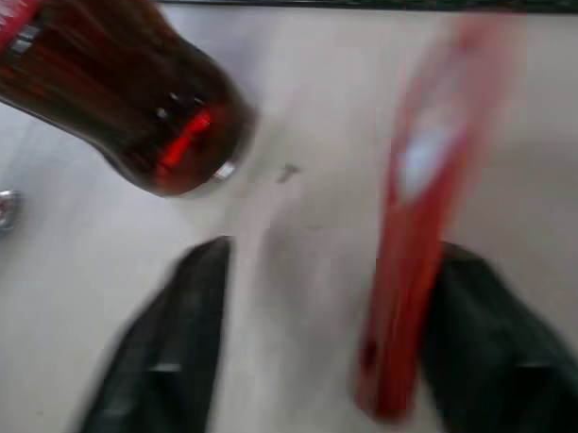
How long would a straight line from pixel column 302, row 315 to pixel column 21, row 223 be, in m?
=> about 0.176 meters
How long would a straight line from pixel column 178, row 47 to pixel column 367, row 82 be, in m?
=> about 0.066 meters
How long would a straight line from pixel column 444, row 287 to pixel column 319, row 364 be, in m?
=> about 0.047 meters
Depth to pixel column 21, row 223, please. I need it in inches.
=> about 7.8 inches
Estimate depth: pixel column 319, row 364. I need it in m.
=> about 0.103 meters
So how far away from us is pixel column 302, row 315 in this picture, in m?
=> about 0.111 meters
